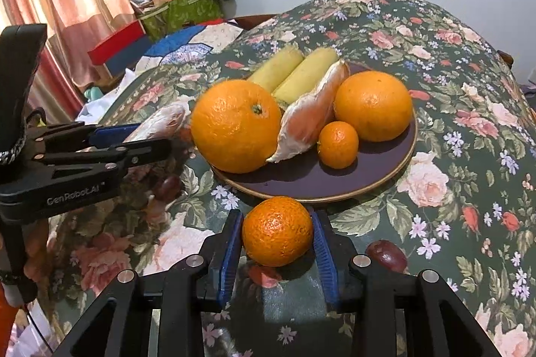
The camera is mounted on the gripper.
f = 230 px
[INFO] nearer the camera, the large orange at 235,122 or the dark brown plate: the large orange
[INFO] depth of the smaller mandarin at 337,141: 6.0 inches
[INFO] the dark green floral cloth depth from viewpoint: 4.8 inches
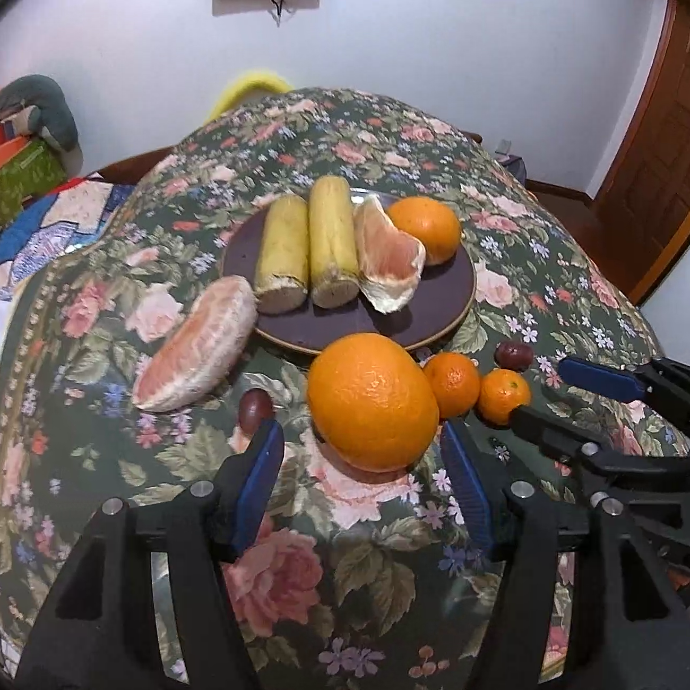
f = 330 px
[INFO] nearer the camera, the dark red fruit at 255,406 or the orange at 370,398: the orange
[INFO] depth of the dark plate: 9.0 inches
